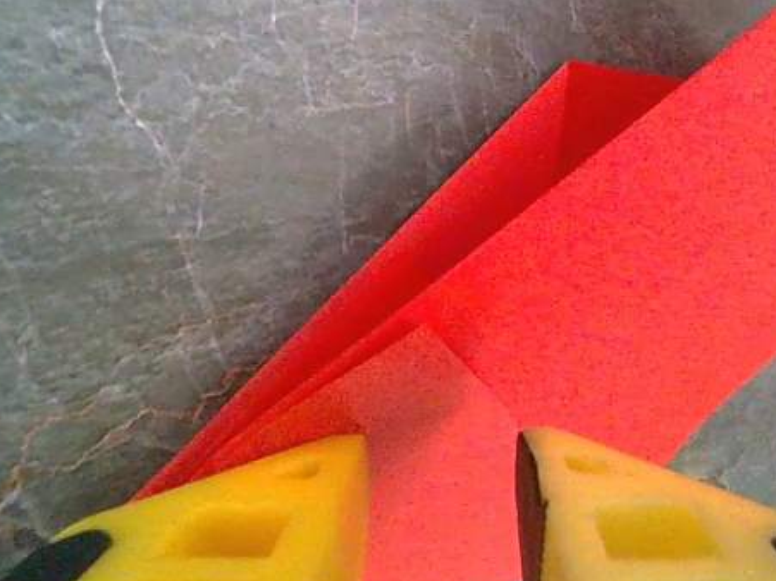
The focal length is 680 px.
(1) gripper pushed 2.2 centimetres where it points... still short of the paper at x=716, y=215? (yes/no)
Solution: Yes.
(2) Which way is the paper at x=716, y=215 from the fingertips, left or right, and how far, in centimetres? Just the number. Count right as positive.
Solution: +4.8
